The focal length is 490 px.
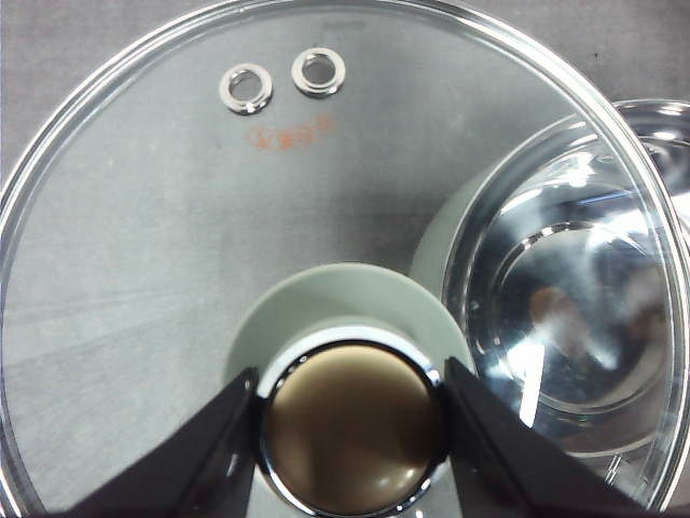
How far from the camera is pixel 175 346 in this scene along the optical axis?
1.295 ft

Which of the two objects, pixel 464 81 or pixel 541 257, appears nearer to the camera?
pixel 541 257

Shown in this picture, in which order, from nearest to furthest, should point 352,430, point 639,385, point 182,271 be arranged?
point 352,430, point 639,385, point 182,271

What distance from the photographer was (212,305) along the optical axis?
398 mm

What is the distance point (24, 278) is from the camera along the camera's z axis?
39.9 centimetres

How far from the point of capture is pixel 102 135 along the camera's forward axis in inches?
16.24

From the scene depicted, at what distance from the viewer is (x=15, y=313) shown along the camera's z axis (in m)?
0.396

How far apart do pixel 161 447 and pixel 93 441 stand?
365 millimetres

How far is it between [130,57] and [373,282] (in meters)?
0.095

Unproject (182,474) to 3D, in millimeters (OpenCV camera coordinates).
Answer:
(-28, 34, 78)

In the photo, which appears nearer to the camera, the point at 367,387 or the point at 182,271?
the point at 367,387

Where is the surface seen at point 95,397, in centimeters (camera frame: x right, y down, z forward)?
(-20.8, 11.0, 38.9)

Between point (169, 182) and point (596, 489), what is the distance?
1.307ft

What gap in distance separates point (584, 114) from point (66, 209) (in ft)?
1.315

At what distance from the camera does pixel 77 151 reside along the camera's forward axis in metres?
0.411

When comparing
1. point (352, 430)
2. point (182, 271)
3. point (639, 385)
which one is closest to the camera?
point (352, 430)

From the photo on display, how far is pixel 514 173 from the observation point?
27.1 centimetres

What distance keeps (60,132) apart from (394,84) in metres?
0.317

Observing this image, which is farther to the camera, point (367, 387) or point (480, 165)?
point (480, 165)

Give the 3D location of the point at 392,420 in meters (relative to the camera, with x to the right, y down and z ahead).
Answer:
(0.007, 0.034, 0.103)

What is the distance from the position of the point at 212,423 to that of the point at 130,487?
2.1 centimetres

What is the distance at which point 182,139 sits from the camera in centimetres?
41.1

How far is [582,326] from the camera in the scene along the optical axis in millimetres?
360
